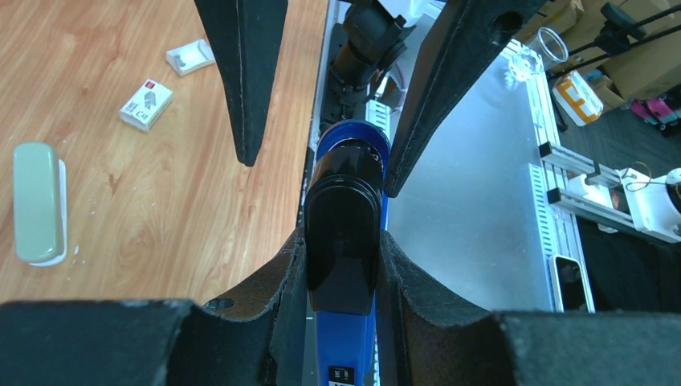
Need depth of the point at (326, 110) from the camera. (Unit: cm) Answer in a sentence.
The camera is 51.2 cm from the point at (326, 110).

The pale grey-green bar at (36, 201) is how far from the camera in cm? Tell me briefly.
Depth: 29.0 cm.

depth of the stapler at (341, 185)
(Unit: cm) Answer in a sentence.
I'd say 11.4 cm.

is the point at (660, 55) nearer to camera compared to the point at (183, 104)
No.

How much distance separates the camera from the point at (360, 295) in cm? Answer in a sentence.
It's roughly 13.5 cm from the lens.

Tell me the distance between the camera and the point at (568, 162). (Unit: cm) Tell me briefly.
Maybe 75.2 cm.

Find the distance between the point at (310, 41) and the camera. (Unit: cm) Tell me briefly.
Depth: 55.6 cm.

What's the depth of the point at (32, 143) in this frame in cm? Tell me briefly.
29.8 cm.

